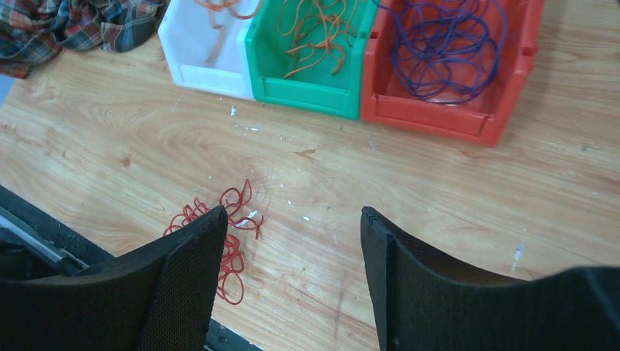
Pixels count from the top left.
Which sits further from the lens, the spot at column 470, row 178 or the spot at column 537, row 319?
Farther: the spot at column 470, row 178
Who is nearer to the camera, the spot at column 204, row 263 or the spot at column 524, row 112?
The spot at column 204, row 263, it seems.
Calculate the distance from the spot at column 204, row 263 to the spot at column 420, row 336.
About 76 mm.
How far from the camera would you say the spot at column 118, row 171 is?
Approximately 432 mm.
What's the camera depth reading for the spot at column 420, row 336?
Depth: 72 mm.
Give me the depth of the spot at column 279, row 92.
About 329 mm from the camera.
